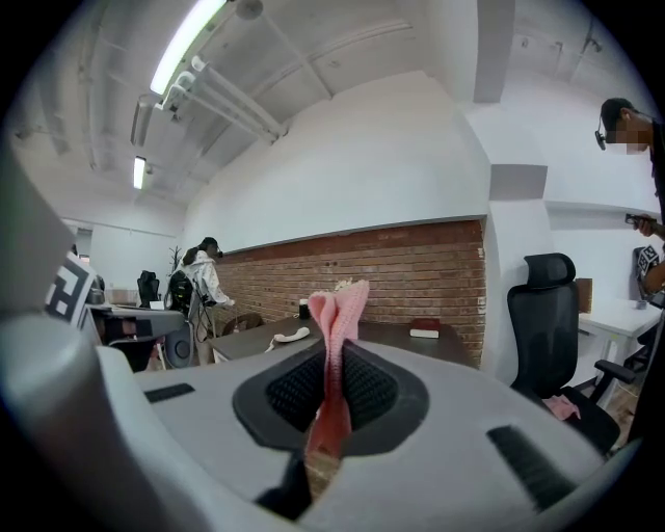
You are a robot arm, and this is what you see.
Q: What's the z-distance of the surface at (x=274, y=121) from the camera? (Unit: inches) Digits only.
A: 52.7
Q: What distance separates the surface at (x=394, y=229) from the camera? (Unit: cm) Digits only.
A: 107.0
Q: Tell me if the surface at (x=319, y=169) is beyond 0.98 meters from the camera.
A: Yes
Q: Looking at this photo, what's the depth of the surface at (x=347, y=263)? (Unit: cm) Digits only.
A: 121.4
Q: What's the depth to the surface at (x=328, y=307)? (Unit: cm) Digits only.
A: 10.9
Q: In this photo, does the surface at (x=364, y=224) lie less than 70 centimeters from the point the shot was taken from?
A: No
